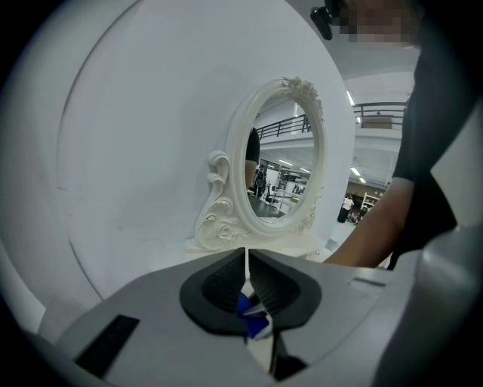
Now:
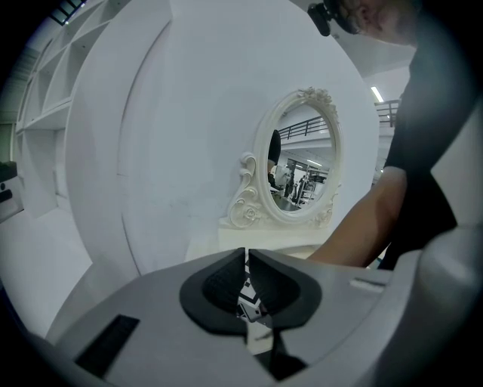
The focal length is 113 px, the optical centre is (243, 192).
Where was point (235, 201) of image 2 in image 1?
[203, 218]
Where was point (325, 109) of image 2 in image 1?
[310, 103]
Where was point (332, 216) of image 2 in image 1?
[315, 219]
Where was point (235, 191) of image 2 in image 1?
[202, 204]
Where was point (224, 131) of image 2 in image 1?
[185, 122]
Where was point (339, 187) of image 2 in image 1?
[321, 189]
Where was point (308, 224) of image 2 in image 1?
[291, 231]
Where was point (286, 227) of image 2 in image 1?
[268, 239]
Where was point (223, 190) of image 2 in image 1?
[187, 203]
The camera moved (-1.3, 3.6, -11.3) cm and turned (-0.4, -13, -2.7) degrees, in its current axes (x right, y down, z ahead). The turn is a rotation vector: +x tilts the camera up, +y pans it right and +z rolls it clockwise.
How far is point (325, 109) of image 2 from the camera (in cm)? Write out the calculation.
Match in image 1: (310, 103)
Lens distortion: too large to triangulate
Depth ≈ 43.4 cm
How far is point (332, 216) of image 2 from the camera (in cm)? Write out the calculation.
Match in image 1: (315, 219)
Lens distortion: too large to triangulate
Depth ≈ 65.7 cm
